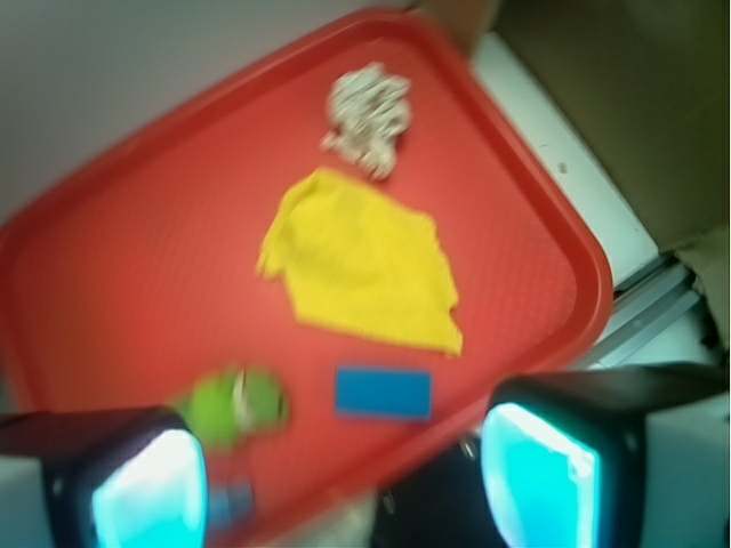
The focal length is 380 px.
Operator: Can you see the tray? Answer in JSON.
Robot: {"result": true}
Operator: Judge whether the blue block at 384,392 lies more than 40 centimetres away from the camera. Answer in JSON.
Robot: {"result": false}
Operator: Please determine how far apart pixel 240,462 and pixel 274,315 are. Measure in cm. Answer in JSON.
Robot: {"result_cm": 11.1}
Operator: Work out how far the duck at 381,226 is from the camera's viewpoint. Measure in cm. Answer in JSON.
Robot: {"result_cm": null}
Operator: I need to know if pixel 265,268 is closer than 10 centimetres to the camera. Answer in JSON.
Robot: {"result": false}
